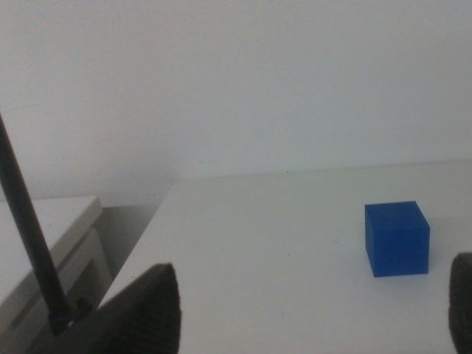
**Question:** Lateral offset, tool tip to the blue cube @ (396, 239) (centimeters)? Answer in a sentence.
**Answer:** The left/right displacement of the blue cube @ (396, 239) relative to the tool tip is 8.1 centimeters to the right.

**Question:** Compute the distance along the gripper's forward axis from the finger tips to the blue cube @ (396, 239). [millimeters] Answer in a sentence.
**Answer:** Along the gripper's pointing direction, the blue cube @ (396, 239) lies ahead of the fingertips by 258 millimeters.

